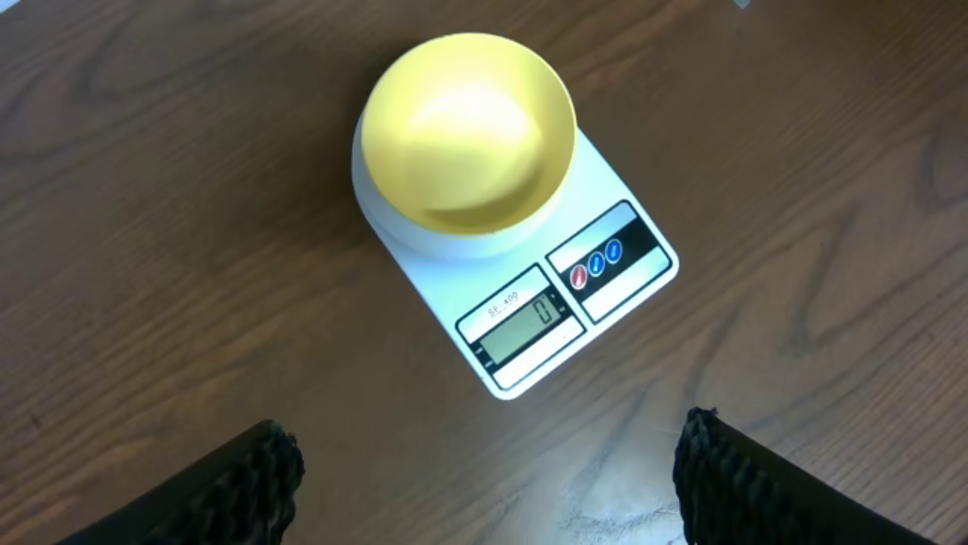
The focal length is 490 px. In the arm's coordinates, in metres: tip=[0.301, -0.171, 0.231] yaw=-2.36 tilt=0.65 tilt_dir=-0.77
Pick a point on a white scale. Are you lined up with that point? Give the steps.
White scale: at (583, 309)
Where the gripper would land if lowered vertically: (493, 394)
Offset right in the picture ≈ 0.058 m
Offset up in the picture ≈ 0.054 m
Picture right, in the arm's axes = (cos(yaw), sin(yaw)) = (cos(-2.36), sin(-2.36)) = (-0.710, -0.704)
Picture up, in the arm's axes = (-sin(yaw), cos(yaw)) = (0.704, -0.710)
Move = offset right · picture right + offset up · picture up = 0.058 · (-0.710, -0.704) + 0.054 · (0.704, -0.710) = (-0.003, -0.079) m
New position = tip + move = (0.301, -0.171) + (-0.003, -0.079) = (0.298, -0.250) m
Distance to move = √((-0.003)² + (-0.079)²) = 0.079 m
Lined up (within 0.02 m)? 0.079 ≥ 0.02, so no
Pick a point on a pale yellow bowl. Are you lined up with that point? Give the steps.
Pale yellow bowl: at (471, 129)
Where the gripper would land if lowered vertically: (493, 394)
Offset right in the picture ≈ -0.015 m
Offset up in the picture ≈ 0.167 m
Picture right, in the arm's axes = (cos(yaw), sin(yaw)) = (cos(-2.36), sin(-2.36)) = (-0.710, -0.704)
Picture up, in the arm's axes = (-sin(yaw), cos(yaw)) = (0.704, -0.710)
Move = offset right · picture right + offset up · picture up = -0.015 · (-0.710, -0.704) + 0.167 · (0.704, -0.710) = (0.128, -0.108) m
New position = tip + move = (0.301, -0.171) + (0.128, -0.108) = (0.429, -0.279) m
Distance to move = √(0.128² + (-0.108)²) = 0.167 m
Lined up (within 0.02 m)? 0.167 ≥ 0.02, so no
